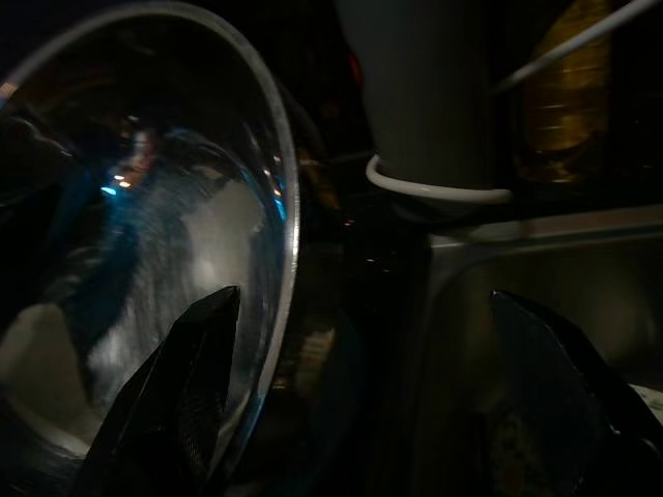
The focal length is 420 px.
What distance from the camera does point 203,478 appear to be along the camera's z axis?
75 mm

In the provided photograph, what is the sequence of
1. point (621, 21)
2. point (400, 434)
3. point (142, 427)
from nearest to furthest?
point (142, 427) → point (400, 434) → point (621, 21)

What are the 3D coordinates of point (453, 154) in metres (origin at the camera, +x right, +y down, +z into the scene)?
(0.108, -0.076, 0.370)

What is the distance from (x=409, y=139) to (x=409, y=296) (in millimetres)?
141

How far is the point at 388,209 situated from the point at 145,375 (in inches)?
15.87

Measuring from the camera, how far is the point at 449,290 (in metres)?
0.36

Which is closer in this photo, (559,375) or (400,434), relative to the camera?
(559,375)

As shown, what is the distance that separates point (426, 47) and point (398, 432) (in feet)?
0.92

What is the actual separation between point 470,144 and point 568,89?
10.1 cm

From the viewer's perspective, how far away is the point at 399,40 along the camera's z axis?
1.086ft

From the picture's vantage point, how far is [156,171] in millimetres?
174

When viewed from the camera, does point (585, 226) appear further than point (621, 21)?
Yes

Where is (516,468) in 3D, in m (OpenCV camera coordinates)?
(0.161, 0.199, 0.359)

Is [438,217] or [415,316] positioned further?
[438,217]

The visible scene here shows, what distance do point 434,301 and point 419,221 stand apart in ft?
0.32

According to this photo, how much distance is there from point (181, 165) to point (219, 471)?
0.12 meters

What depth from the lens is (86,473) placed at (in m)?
0.06

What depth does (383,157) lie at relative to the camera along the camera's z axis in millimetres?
405

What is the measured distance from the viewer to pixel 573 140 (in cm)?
39.0

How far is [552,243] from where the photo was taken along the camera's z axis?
1.221 ft

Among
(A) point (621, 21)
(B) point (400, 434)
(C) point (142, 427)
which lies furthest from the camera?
(A) point (621, 21)

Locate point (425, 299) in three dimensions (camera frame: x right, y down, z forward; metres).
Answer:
(0.077, 0.049, 0.344)

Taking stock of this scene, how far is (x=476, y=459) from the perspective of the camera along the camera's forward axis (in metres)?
0.34
